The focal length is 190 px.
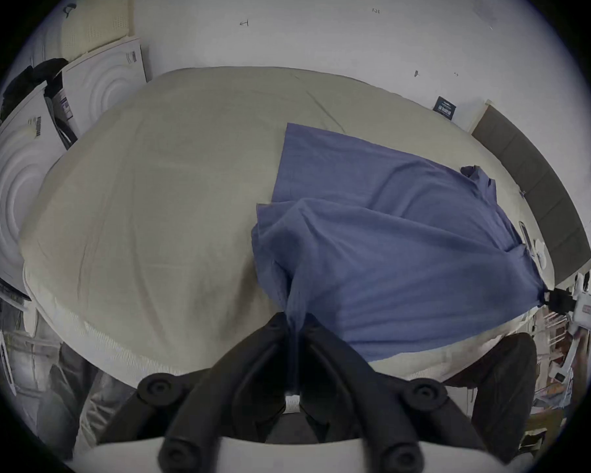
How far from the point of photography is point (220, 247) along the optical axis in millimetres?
167

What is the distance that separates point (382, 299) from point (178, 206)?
24.2cm

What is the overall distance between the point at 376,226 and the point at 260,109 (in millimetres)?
321

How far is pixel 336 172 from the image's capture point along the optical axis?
0.235 metres

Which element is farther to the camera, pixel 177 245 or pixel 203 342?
pixel 177 245

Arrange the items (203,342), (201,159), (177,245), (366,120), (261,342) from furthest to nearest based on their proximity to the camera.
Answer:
(366,120)
(201,159)
(177,245)
(203,342)
(261,342)

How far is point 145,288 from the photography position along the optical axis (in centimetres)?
13.5

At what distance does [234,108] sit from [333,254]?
1.155ft

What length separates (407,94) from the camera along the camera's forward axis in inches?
30.32

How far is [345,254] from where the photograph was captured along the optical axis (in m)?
0.171

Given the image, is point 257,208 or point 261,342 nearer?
point 261,342

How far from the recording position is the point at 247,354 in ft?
0.216

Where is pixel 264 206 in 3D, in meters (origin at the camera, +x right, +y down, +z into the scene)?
(-0.032, -0.031, 0.189)

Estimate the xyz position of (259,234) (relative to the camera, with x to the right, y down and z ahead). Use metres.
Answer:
(-0.032, -0.002, 0.167)

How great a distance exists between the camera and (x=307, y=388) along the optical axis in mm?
75

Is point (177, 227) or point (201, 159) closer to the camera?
point (177, 227)

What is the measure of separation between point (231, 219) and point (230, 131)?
180 millimetres

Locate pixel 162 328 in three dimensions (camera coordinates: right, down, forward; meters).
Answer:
(-0.117, 0.081, 0.122)

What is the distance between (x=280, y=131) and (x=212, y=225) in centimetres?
19.8

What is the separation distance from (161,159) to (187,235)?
0.159m

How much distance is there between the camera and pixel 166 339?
11.9cm

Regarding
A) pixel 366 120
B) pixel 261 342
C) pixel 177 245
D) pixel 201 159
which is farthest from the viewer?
pixel 366 120

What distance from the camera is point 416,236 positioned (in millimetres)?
193
